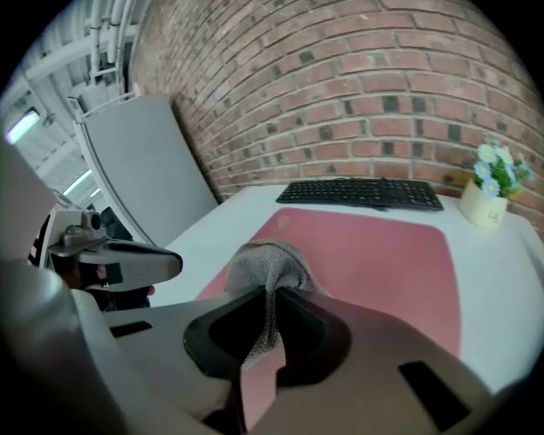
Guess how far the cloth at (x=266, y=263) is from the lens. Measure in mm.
112 millimeters.
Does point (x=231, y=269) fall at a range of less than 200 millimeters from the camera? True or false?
True.
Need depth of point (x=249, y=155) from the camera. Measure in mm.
562 millimeters.
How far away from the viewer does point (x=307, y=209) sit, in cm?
33.8 centimeters.
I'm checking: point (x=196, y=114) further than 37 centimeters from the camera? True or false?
True.
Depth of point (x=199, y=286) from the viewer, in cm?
23.1 centimeters.
